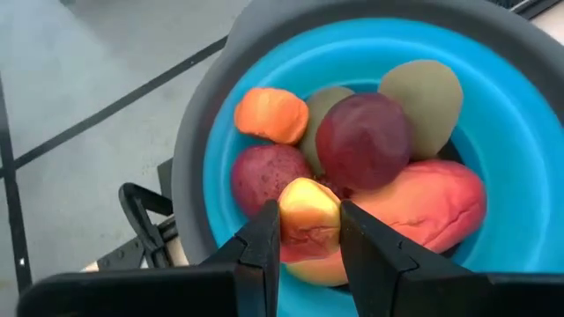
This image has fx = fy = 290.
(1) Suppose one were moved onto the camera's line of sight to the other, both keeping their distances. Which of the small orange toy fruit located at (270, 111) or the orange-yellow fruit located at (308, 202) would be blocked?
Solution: the small orange toy fruit
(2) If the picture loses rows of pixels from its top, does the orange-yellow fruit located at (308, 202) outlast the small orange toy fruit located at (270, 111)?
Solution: yes
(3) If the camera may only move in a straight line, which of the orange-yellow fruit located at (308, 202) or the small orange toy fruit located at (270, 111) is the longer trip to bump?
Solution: the small orange toy fruit
